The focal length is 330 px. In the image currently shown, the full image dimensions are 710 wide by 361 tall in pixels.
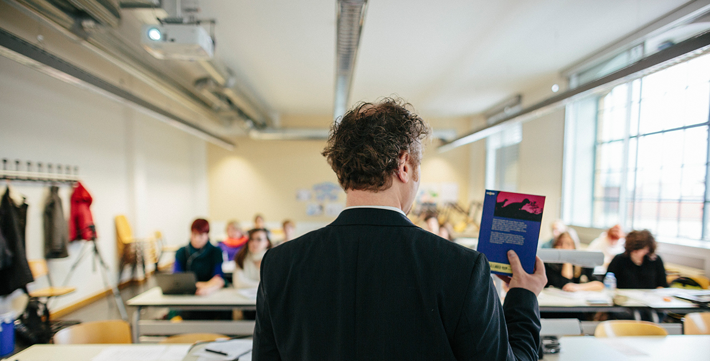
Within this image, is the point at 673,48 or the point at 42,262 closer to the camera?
the point at 673,48

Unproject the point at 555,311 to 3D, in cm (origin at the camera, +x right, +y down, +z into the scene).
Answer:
(181, 118, 294)

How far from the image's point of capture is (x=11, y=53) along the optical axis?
2.49 metres

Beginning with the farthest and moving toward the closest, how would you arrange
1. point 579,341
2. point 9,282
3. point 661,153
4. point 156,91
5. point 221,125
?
point 221,125, point 156,91, point 661,153, point 9,282, point 579,341

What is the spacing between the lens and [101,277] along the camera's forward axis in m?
5.37

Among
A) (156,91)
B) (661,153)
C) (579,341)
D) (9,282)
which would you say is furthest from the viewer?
(156,91)

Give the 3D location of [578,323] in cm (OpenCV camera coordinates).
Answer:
(167, 106, 243)

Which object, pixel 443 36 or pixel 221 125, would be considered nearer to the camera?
pixel 443 36

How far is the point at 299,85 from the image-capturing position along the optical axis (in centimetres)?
663

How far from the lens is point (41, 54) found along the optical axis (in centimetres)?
270

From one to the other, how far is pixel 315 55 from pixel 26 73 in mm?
3712

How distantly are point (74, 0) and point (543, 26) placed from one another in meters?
5.02

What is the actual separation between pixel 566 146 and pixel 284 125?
22.8ft

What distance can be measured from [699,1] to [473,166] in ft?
19.9

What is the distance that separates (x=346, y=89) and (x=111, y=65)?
3.93 meters

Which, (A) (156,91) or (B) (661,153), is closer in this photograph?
(B) (661,153)

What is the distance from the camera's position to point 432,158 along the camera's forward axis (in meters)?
9.51

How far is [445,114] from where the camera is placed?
912 centimetres

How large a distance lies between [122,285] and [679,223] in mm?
8689

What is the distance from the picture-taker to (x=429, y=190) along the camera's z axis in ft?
31.2

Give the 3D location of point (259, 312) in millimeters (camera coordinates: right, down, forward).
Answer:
(-255, 351, 868)

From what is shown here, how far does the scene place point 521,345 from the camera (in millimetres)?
862

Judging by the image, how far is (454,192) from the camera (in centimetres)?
955
